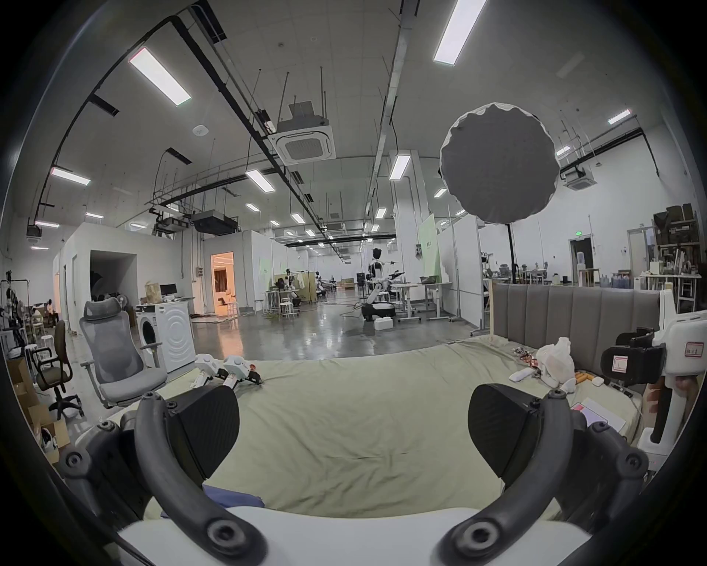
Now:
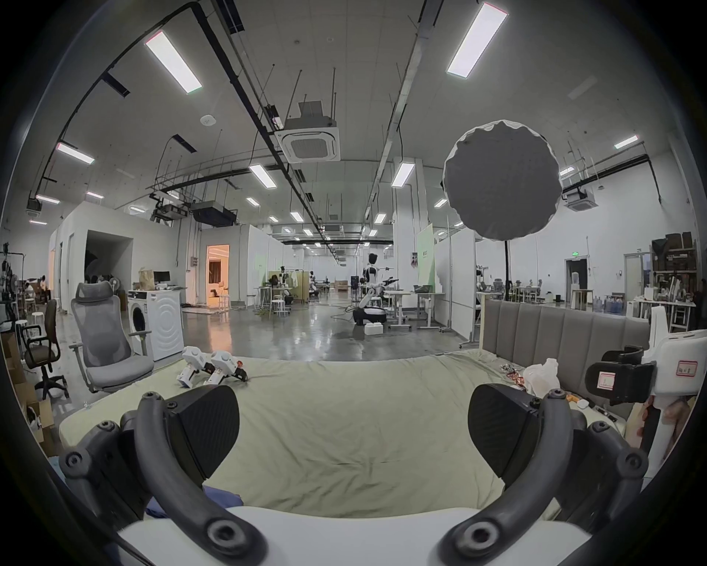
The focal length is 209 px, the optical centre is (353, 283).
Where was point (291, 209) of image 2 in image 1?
[291, 211]
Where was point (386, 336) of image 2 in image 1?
[396, 330]
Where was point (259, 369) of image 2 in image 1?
[272, 370]
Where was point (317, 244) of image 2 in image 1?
[320, 244]
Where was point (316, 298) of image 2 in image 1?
[324, 298]
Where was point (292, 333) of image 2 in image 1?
[303, 334]
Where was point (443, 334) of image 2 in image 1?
[453, 323]
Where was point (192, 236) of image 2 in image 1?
[195, 247]
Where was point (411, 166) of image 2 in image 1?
[407, 158]
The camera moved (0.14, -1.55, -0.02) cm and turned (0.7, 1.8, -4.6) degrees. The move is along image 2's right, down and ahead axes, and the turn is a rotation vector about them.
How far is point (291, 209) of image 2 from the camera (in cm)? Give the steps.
Match in image 1: (291, 211)
Lens distortion: small
Without the rotation = (291, 211) rotated by (-0.7, -1.8, 4.6) degrees = (290, 208)
Shift in x = 290 - 291 = -1 px, too small to triangulate
Estimated depth ≈ 752.7 cm
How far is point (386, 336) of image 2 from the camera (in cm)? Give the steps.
Match in image 1: (396, 330)
Lens distortion: small
Without the rotation = (396, 330) rotated by (-0.7, -1.8, 4.6) degrees = (385, 335)
Shift in x = 385 - 386 = -1 px, too small to triangulate
Estimated depth ≈ 356.5 cm
